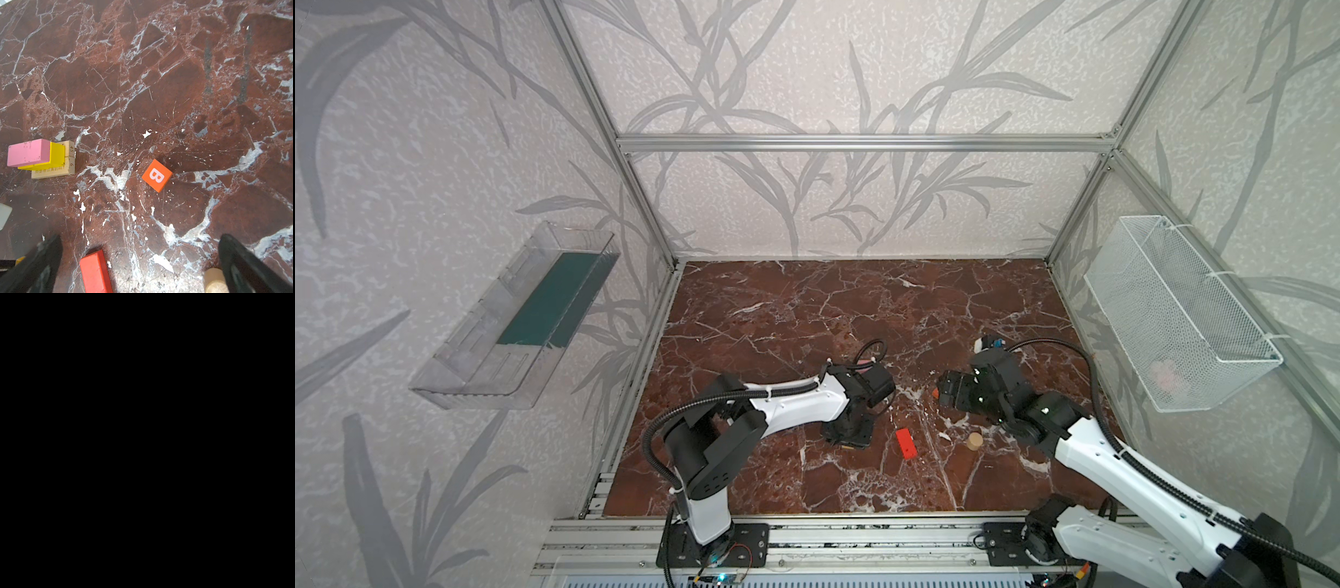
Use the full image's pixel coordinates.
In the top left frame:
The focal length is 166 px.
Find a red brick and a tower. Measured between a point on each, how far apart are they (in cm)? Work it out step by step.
Red brick: pixel (96, 272), depth ~ 21.4 cm
Tower: pixel (42, 158), depth ~ 22.1 cm
Difference in the image plane ~ 15.7 cm
Depth difference = 22.1 - 21.4 = 0.7 cm
Total distance = sqrt(difference in the image plane**2 + depth difference**2) = sqrt(15.7**2 + 0.7**2) = 15.7 cm
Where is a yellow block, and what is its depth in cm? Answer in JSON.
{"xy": [58, 154], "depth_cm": 24.9}
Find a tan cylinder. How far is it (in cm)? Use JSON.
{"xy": [214, 280], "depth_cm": 16.7}
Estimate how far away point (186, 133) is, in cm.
22.8
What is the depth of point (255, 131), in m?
0.203
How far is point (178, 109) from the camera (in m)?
0.237
